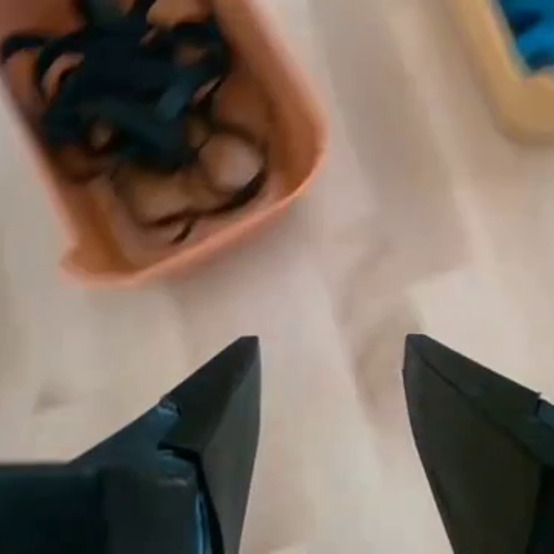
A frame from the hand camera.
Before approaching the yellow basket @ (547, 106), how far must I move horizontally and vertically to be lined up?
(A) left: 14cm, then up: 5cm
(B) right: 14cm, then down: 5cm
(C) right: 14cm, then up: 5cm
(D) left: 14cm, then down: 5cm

C

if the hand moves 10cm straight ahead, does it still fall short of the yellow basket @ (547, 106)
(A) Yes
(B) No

A

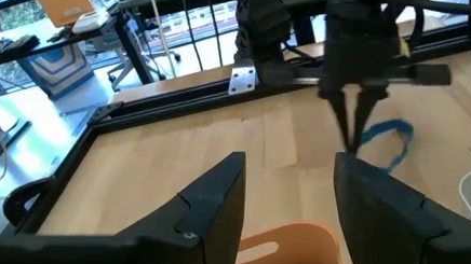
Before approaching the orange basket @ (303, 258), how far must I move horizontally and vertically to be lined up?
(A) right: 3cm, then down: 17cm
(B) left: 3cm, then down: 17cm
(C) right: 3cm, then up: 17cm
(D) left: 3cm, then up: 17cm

A

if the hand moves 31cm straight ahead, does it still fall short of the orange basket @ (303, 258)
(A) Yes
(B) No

B

